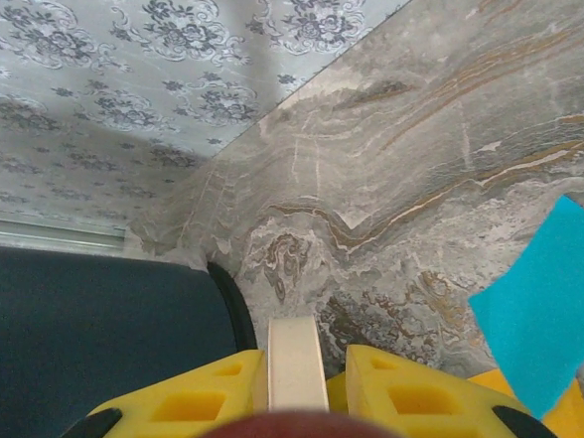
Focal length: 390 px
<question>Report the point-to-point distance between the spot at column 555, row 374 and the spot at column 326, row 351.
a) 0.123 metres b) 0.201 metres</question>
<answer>a)</answer>
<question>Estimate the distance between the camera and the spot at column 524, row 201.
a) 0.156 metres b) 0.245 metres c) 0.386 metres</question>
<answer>a)</answer>
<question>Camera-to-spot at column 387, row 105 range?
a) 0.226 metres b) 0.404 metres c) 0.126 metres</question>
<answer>a)</answer>
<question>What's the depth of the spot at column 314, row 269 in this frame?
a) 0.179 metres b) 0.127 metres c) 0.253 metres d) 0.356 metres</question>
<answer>c)</answer>
